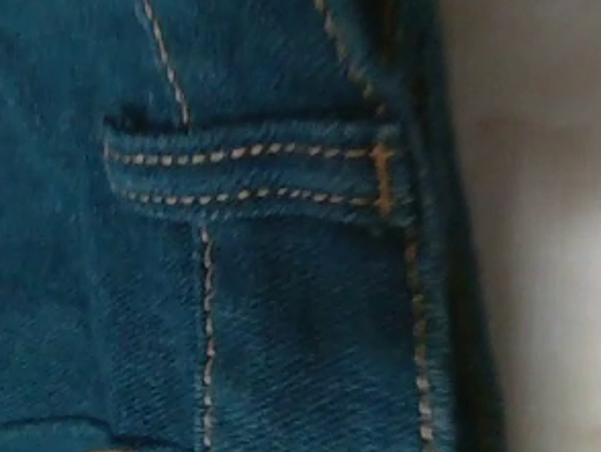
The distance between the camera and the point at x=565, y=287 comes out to 0.115 m.
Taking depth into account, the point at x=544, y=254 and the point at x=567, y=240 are 0.005 m apart.
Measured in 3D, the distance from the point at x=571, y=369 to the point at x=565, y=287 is 0.013 m.
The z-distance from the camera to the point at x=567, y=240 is 0.113 m.
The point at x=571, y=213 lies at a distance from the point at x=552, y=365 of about 0.024 m.
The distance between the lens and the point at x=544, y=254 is 0.116 m.
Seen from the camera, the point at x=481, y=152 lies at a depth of 0.119 m.
